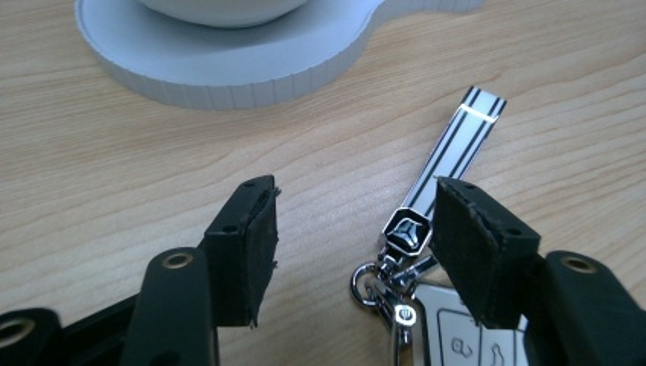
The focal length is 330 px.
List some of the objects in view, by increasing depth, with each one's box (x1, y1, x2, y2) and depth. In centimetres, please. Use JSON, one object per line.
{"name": "keychain with striped strap", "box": [350, 87, 506, 364], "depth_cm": 11.9}
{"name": "light blue tray", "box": [76, 0, 484, 110], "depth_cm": 16.2}

